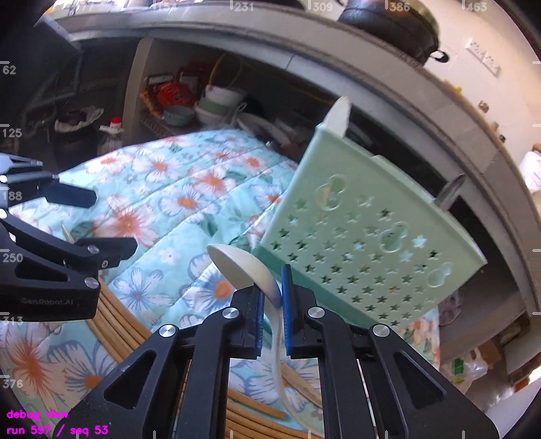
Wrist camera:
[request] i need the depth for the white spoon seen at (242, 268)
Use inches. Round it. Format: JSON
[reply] {"answer_in": 4}
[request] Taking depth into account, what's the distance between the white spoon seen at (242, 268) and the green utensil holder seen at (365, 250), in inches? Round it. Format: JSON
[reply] {"answer_in": 4}
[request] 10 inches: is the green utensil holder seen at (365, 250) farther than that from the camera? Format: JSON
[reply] {"answer": false}
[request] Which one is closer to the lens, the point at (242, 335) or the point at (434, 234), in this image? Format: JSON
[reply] {"answer": "point at (242, 335)"}
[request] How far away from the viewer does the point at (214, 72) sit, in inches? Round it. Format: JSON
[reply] {"answer_in": 28}
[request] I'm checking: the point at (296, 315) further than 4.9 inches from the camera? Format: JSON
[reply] {"answer": false}
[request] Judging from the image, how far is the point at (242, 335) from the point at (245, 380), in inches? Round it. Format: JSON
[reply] {"answer_in": 3}
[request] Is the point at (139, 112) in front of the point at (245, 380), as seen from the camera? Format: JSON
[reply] {"answer": false}
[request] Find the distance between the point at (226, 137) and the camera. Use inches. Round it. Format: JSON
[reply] {"answer_in": 14}
